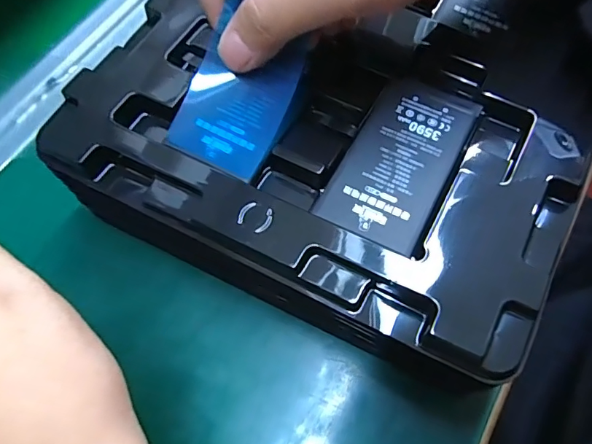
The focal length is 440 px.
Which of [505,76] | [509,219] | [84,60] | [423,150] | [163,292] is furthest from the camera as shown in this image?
[84,60]

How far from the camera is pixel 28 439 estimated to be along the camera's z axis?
0.13m

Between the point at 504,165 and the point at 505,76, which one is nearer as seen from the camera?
the point at 504,165

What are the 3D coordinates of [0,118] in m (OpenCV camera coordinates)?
(-0.182, -0.063, 0.307)

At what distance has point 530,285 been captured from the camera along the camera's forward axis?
0.499 ft

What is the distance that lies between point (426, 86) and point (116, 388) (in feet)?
0.58

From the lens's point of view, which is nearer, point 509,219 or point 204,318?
point 509,219

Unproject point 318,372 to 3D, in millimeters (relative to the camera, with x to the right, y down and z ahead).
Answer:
(11, 72, 208)

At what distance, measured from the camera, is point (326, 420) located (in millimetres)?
197

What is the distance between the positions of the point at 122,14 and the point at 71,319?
10.46 inches

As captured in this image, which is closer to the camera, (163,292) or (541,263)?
(541,263)

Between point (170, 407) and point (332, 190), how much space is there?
123mm

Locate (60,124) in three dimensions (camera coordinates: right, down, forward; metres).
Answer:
(-0.101, -0.042, 0.211)

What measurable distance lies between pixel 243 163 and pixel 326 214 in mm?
44

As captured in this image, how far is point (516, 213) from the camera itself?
16.6cm

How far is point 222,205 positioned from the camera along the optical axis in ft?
0.59

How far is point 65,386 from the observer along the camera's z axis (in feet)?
0.45

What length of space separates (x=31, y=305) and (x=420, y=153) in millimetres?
150

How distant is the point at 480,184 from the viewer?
174mm

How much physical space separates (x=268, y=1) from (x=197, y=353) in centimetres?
15.7

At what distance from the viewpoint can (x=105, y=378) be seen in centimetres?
14.9

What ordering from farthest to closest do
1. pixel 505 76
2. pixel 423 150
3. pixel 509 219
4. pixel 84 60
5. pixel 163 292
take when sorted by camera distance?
pixel 84 60 → pixel 163 292 → pixel 505 76 → pixel 423 150 → pixel 509 219

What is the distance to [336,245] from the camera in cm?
16.8
